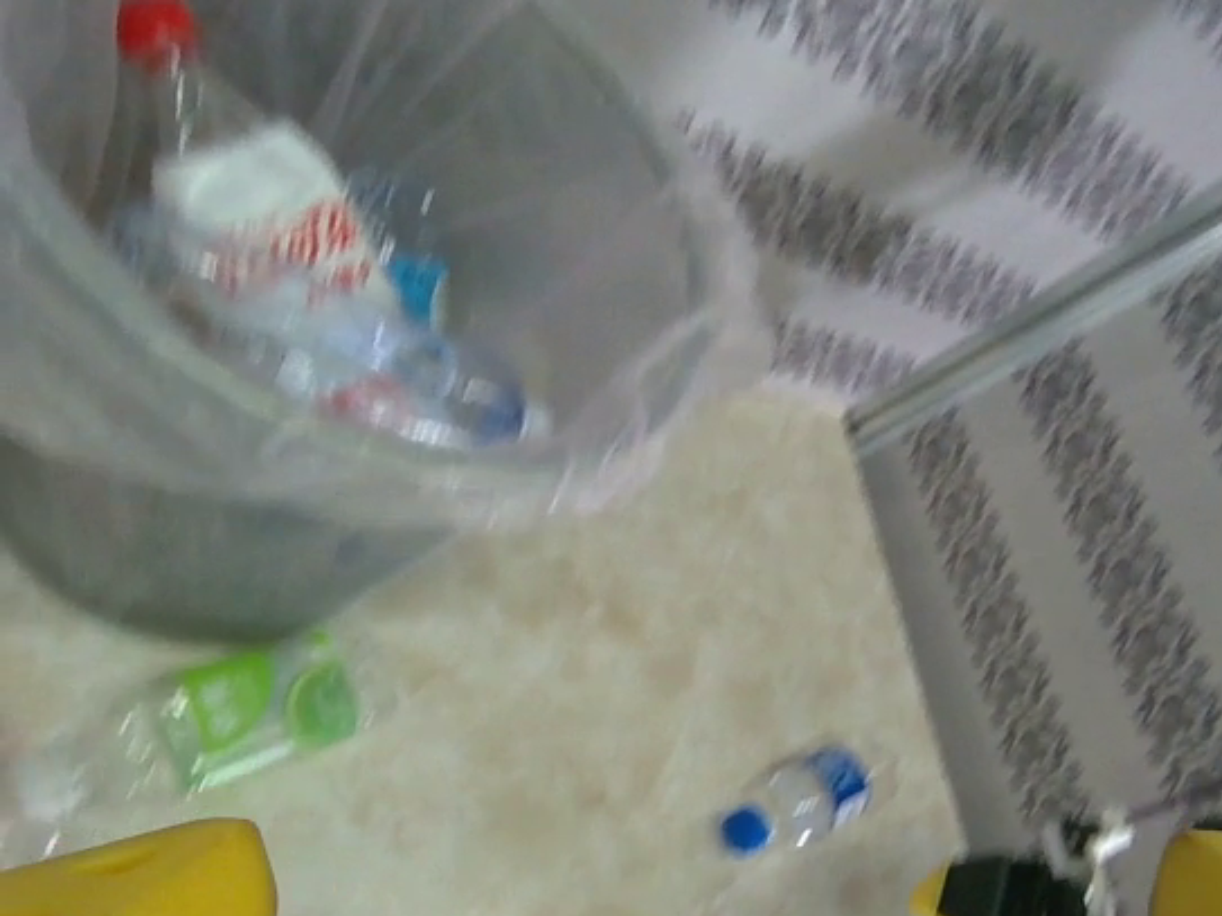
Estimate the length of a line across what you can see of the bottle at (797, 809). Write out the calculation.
True size ≈ 6.8 cm
Opposite edges: (775, 764), (814, 842)
Size in pixels = sqrt((814 - 775)^2 + (842 - 764)^2) = 87 px
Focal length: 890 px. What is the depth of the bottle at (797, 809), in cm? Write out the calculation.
Depth = focal length * true size / size in pixels = 890 * 6.8 / 87 = 69.6 cm
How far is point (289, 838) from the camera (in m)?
0.454
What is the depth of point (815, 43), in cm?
47.4
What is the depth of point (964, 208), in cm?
64.2
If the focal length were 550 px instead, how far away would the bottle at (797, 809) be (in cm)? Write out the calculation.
Depth = focal length * true size / size in pixels = 550 * 6.8 / 87 = 43.0 cm
